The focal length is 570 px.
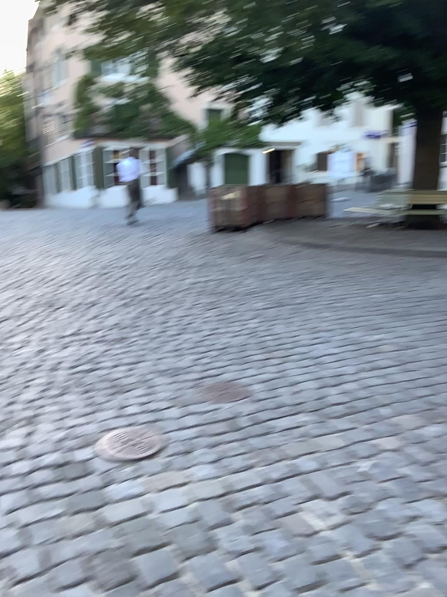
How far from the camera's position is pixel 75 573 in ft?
6.11

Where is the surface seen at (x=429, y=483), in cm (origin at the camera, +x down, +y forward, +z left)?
(76, 236, -85)

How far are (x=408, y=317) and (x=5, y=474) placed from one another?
3540 mm

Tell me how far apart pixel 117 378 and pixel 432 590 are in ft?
7.59

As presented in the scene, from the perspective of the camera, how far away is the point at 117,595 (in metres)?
1.77

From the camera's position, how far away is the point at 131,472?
2492 millimetres

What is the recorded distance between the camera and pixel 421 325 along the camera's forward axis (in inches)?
183

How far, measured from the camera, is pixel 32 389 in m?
3.47

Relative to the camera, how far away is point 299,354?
4000 millimetres

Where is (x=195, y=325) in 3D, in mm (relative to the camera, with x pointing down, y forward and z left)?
(227, 4818, 240)

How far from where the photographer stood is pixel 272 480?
2.41 m

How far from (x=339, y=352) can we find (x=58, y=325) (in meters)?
2.38

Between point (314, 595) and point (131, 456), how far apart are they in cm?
112

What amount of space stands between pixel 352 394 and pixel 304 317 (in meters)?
1.70

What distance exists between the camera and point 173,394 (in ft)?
11.0

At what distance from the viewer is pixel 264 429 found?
288 centimetres

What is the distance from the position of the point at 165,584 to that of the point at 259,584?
11.5 inches

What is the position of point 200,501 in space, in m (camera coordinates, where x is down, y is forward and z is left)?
(0.80, 2.27, 0.09)
